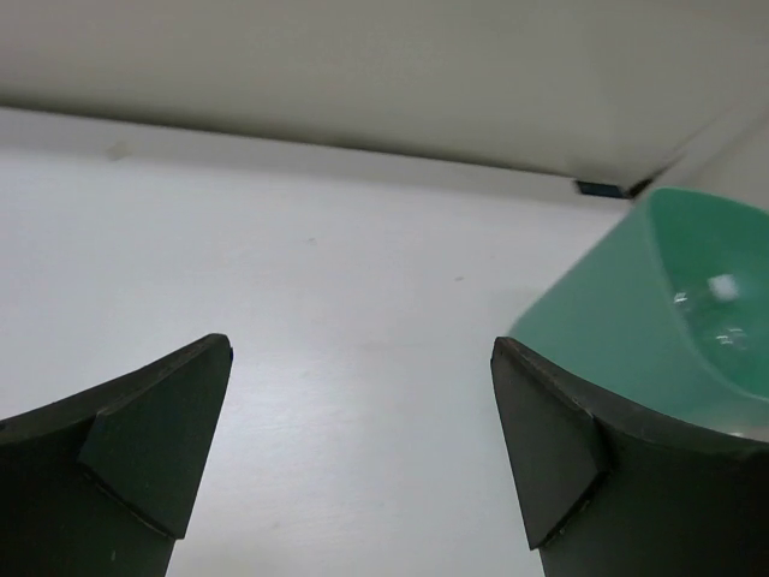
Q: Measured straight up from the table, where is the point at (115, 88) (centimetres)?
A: It's 6.3 centimetres up.
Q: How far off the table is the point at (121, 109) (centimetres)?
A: Its height is 3.3 centimetres.
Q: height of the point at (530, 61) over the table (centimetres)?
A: Its height is 20.1 centimetres.
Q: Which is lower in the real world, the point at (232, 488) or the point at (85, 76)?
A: The point at (232, 488) is lower.
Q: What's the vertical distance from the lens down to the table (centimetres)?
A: It's 50.0 centimetres up.
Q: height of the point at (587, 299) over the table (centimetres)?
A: It's 18.1 centimetres up.
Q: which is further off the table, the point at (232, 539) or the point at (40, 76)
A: It's the point at (40, 76).
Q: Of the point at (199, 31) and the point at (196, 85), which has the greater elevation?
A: It's the point at (199, 31).
